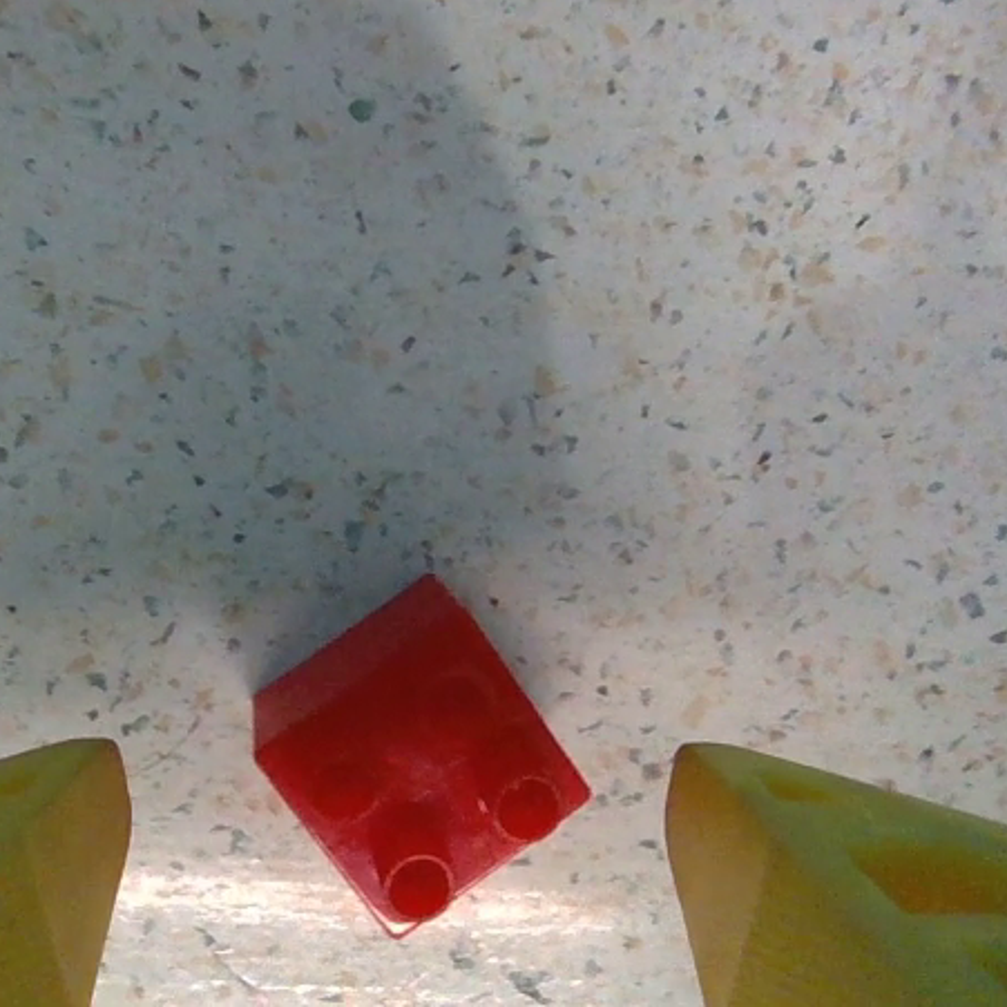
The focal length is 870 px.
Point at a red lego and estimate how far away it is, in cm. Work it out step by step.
Pixel: (416, 769)
Edges: (331, 643), (493, 870)
Size in pixels = √((493 − 331)² + (870 − 643)²) = 279 px
Physical size ≈ 3.6 cm
Distance = focal length × physical size / size in pixels = 870 × 3.6 / 279 = 11.2 cm
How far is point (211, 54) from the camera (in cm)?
11.2
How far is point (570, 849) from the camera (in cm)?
13.2
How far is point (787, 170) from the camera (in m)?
0.125
